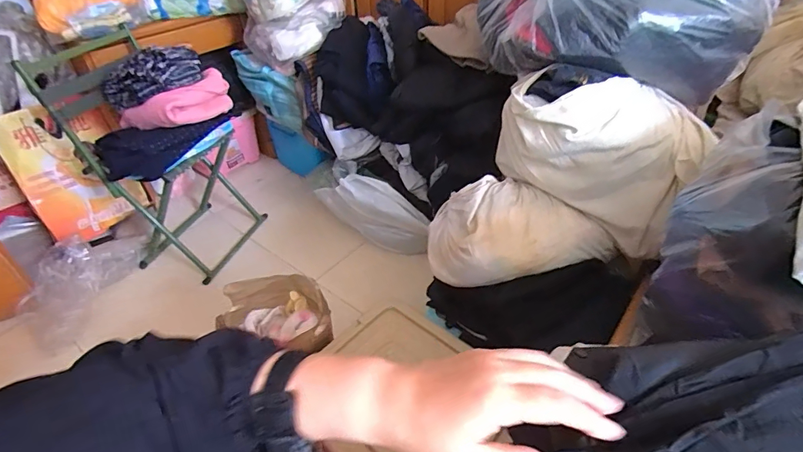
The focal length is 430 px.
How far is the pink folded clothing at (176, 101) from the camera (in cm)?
120.0
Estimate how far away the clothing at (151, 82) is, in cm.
117.3
